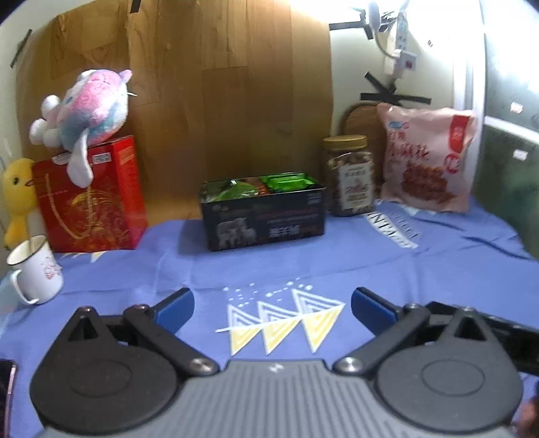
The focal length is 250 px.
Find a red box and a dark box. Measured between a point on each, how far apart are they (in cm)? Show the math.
Red box: at (91, 199), depth ≈ 34.5 cm
Dark box: at (266, 219), depth ≈ 38.8 cm
Difference across the image ≈ 30.6 cm
Depth difference = 38.8 - 34.5 = 4.3 cm
Distance = √(difference across the image² + depth difference²) = √(30.6² + 4.3²) = 30.9 cm
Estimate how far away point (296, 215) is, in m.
0.398
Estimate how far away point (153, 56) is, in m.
0.370
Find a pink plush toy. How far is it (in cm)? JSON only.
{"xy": [88, 111], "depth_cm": 28.9}
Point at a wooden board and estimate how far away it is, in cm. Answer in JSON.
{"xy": [229, 91], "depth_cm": 41.6}
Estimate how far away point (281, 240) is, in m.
0.411
